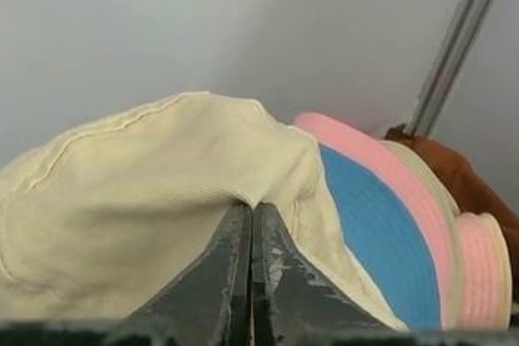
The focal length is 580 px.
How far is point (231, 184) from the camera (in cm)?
16.3
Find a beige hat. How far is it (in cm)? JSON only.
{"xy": [86, 225], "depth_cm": 18.1}
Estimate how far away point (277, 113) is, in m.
0.718
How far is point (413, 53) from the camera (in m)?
0.799
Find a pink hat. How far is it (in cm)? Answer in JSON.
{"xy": [333, 133], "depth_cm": 51.3}
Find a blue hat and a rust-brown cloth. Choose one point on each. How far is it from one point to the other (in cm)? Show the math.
Blue hat: pixel (386, 240), depth ≈ 46.5 cm
Rust-brown cloth: pixel (475, 195), depth ≈ 76.0 cm
Difference in the image plane ≈ 18.1 cm
Depth difference = 76.0 - 46.5 = 29.5 cm
Straight-line distance = √(difference in the image plane² + depth difference²) = √(18.1² + 29.5²) = 34.6 cm
